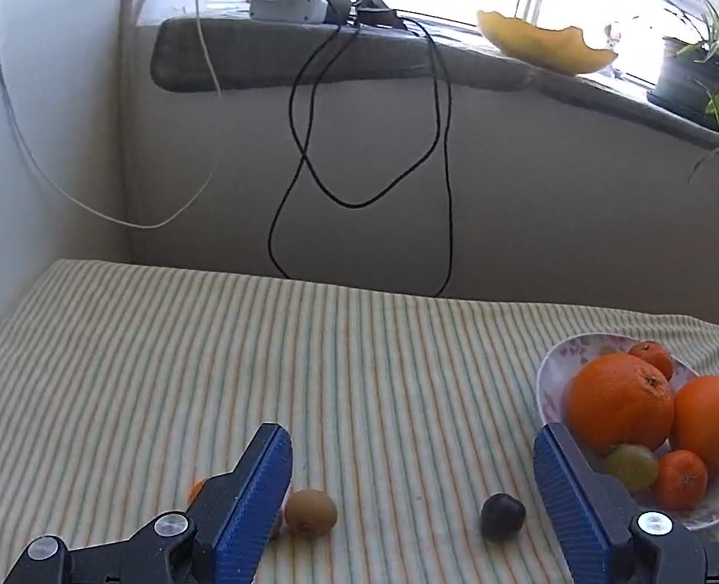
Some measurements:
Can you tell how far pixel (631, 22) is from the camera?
The depth is 98.6cm.
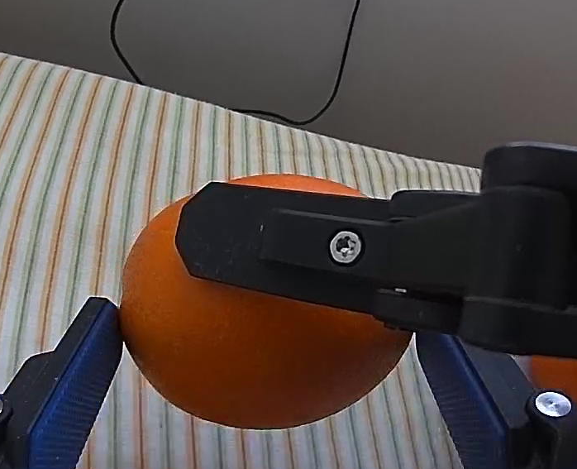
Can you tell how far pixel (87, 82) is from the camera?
The depth is 24.7cm.
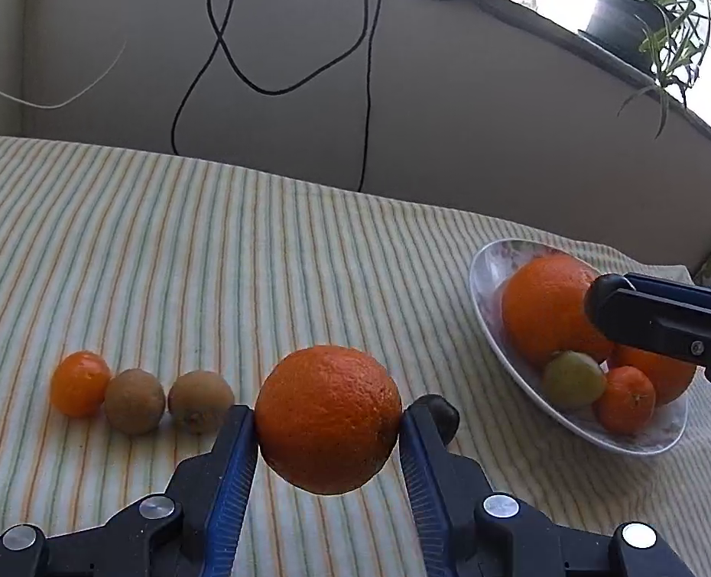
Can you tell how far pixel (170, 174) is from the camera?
The depth is 29.8cm.
